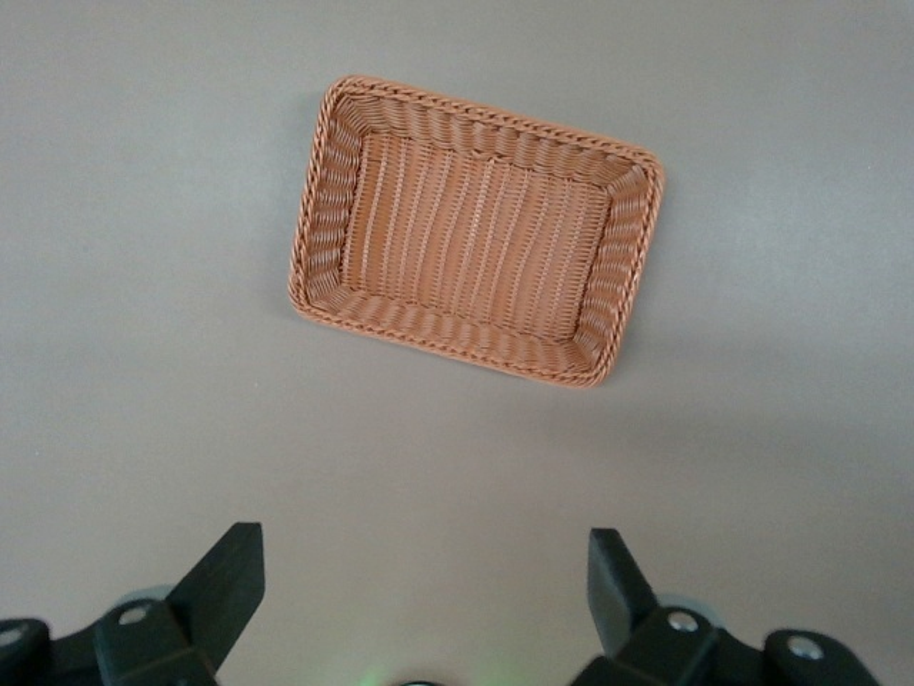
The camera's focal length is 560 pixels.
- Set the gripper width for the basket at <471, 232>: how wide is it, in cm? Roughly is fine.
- 25 centimeters.
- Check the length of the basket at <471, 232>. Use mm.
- 345 millimeters.
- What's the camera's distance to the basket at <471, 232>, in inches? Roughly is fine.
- 24 inches.
